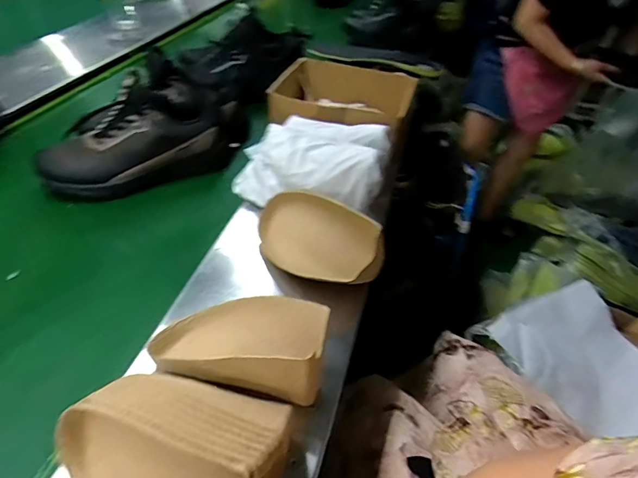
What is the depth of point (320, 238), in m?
0.54
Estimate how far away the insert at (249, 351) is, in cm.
46.9
